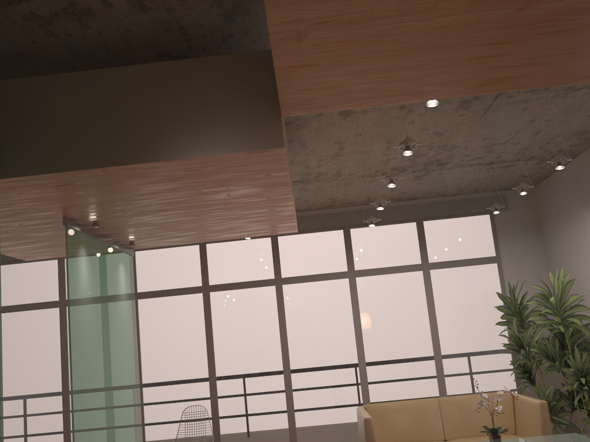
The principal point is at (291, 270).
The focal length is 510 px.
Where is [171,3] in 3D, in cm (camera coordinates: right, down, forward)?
(-62, -140, 265)

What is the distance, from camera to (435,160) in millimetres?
5554

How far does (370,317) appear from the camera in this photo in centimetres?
694

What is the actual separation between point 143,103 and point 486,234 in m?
5.52

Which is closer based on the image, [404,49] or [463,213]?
[404,49]

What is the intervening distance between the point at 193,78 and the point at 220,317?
4.59 meters

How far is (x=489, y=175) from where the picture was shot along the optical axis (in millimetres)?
6315

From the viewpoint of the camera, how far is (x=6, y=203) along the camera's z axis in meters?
3.18

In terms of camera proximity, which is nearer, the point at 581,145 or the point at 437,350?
the point at 581,145

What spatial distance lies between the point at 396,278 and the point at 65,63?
501cm

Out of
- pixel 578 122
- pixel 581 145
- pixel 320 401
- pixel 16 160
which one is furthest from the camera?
pixel 320 401

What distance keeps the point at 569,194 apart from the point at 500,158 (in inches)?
46.1

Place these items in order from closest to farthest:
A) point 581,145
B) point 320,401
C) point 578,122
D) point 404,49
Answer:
point 404,49
point 578,122
point 581,145
point 320,401

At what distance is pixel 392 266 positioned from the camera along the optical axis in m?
7.02

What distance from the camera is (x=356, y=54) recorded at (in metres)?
2.21

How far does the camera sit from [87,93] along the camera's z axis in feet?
9.22

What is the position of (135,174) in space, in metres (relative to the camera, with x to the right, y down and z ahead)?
(-0.89, -0.55, 2.90)

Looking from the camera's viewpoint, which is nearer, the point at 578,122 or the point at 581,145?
the point at 578,122

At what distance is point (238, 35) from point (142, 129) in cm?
82

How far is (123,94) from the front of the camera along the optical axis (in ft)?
9.19

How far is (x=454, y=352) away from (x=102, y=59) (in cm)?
555

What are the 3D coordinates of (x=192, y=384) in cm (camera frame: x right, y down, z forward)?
(-134, 155, 693)

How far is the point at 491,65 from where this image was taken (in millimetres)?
2413
